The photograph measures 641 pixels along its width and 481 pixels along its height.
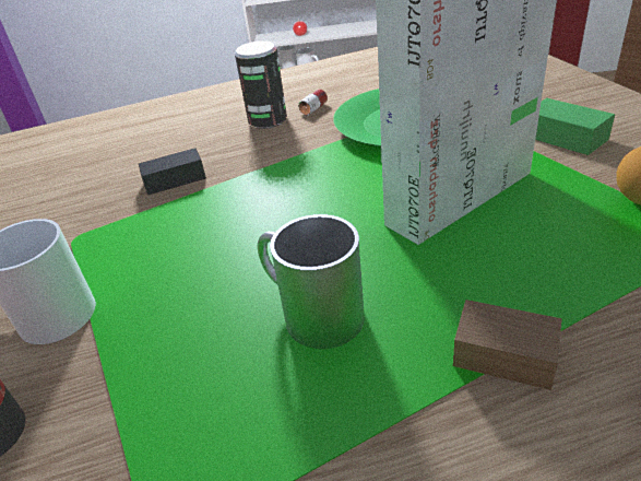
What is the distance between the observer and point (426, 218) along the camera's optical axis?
1.864 ft

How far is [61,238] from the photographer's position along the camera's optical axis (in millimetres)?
498

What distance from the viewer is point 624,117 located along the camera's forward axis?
2.490 feet

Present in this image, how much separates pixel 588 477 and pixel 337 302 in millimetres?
212

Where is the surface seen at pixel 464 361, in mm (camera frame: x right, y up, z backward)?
(117, -98, -443)

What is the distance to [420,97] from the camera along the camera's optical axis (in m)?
0.480

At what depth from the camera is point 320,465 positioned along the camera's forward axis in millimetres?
393

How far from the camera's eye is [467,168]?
57.7 centimetres

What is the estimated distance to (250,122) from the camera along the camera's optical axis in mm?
859

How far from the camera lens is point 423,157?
1.705 ft

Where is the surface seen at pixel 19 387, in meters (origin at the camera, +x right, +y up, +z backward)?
(-0.278, -0.136, -0.479)

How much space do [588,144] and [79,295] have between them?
62.4cm

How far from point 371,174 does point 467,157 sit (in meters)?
0.164

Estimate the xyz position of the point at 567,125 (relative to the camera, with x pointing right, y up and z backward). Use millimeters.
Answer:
(313, 147, -691)

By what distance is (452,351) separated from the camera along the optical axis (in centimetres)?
46.4
